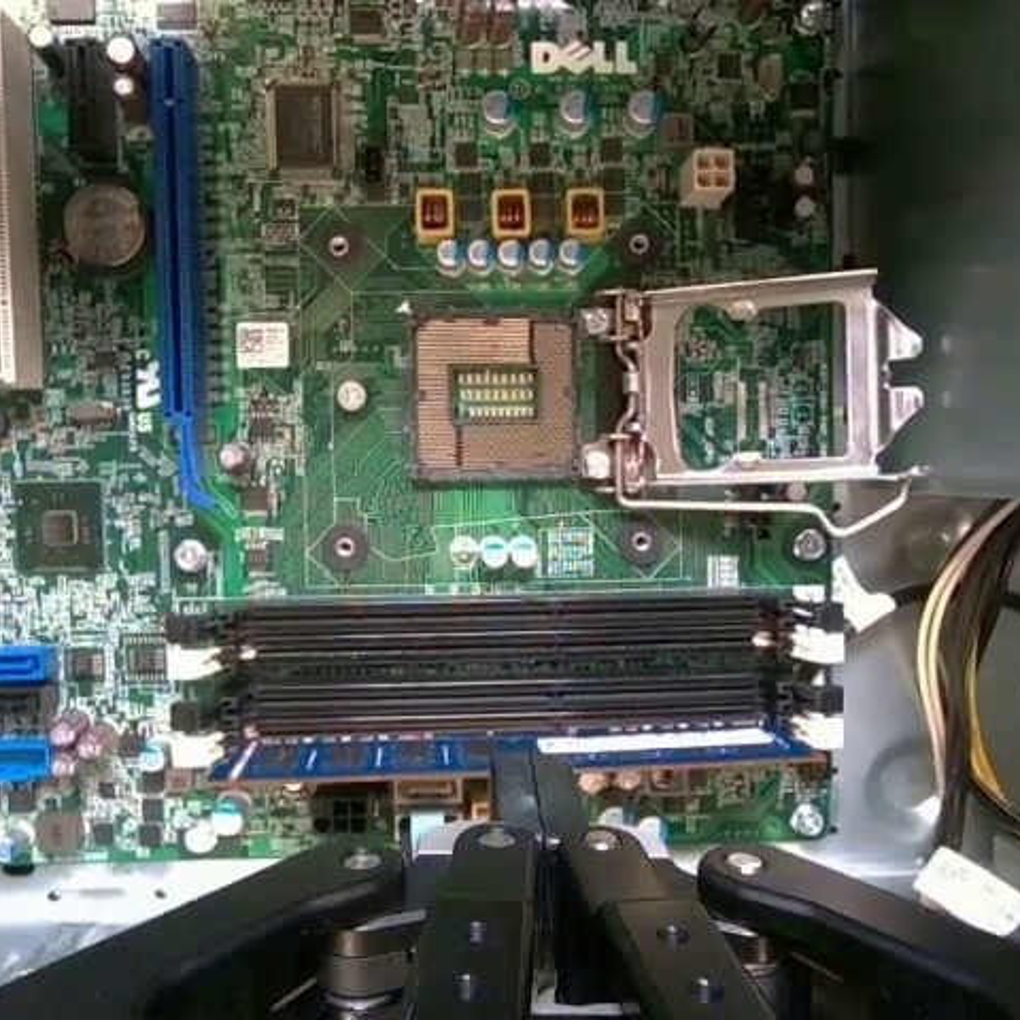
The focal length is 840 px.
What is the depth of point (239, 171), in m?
0.206
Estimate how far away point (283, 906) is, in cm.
9.6
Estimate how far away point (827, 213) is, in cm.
21.0
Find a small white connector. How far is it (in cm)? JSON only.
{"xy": [708, 171], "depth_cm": 19.7}
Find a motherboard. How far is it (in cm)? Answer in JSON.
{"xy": [253, 542], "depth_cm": 21.1}
